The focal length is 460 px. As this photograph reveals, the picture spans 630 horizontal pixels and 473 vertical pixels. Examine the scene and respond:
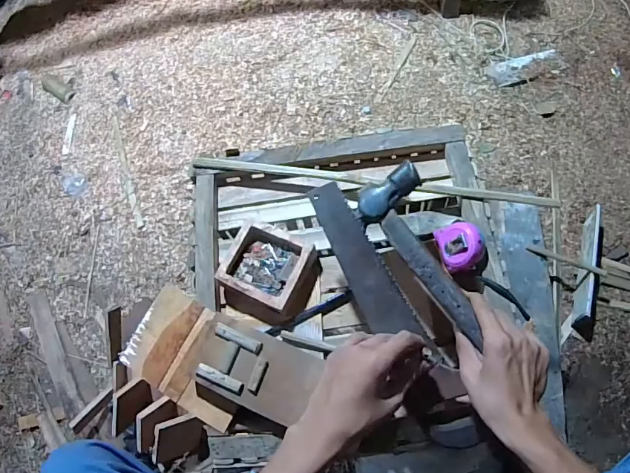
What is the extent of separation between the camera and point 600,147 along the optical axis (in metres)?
1.043

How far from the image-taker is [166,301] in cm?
56.8

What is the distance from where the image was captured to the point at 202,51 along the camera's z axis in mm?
1293

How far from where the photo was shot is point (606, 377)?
0.812 meters

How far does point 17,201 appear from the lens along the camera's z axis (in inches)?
46.34

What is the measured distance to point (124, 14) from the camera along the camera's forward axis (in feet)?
4.431

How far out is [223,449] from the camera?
501 millimetres

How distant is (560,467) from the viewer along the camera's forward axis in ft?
1.092

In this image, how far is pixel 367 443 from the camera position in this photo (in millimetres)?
478

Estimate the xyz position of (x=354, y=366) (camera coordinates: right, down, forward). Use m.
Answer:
(0.033, 0.117, 0.400)

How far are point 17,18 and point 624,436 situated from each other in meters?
2.447

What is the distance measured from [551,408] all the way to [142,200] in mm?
1055

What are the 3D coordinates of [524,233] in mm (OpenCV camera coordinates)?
(436, -3, 887)

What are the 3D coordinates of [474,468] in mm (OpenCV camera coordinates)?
(296, 468, 787)
